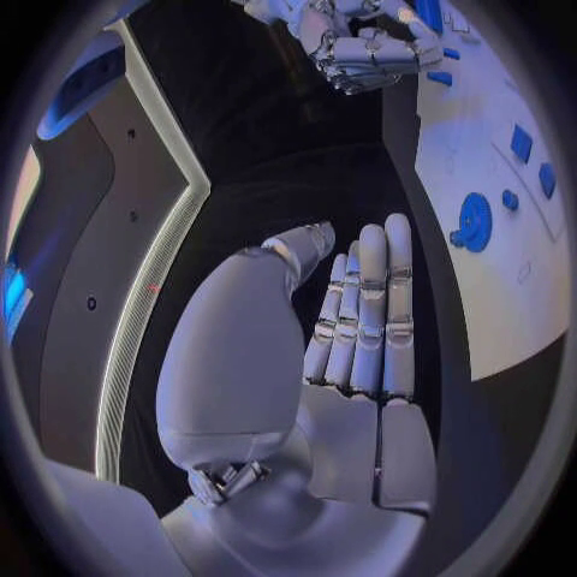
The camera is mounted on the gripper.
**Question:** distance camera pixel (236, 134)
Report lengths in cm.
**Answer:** 102.2 cm

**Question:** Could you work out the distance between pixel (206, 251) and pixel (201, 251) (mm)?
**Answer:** 82 mm

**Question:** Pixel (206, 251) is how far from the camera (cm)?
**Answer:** 116.9 cm

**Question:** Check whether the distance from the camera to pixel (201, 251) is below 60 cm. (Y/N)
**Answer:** N

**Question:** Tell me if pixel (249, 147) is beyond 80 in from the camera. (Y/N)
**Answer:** N

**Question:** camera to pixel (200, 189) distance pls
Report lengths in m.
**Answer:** 1.511 m

